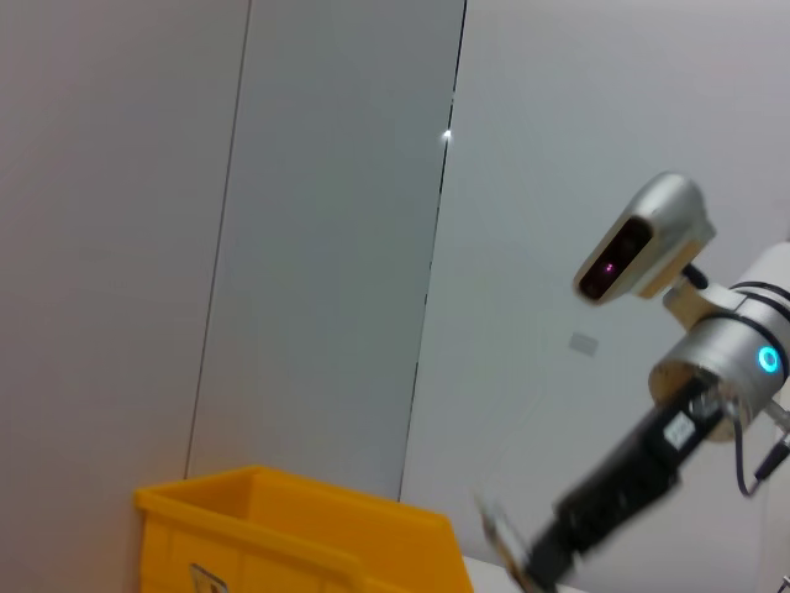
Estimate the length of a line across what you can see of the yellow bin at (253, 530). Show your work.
Real size ≈ 22.1 cm
Edge pixels: (145, 529), (451, 529)
Size in the image = 451 - 145 = 306 px
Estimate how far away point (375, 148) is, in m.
0.784
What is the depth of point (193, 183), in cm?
54.8
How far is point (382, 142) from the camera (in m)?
0.793
